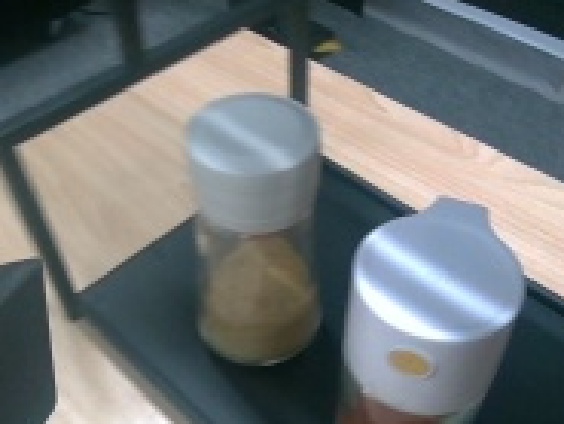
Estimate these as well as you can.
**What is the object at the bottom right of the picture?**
It is a container with a silvery lid that has a small orange-yellow dot on its side.

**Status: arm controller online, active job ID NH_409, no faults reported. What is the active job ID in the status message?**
NH_409

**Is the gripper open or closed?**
Can't tell from this view

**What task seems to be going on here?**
Possibly handling spice jars on a rack

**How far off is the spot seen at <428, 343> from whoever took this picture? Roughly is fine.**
23cm

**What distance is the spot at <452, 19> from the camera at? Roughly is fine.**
189cm

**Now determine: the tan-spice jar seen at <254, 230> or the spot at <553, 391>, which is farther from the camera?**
The spot at <553, 391>

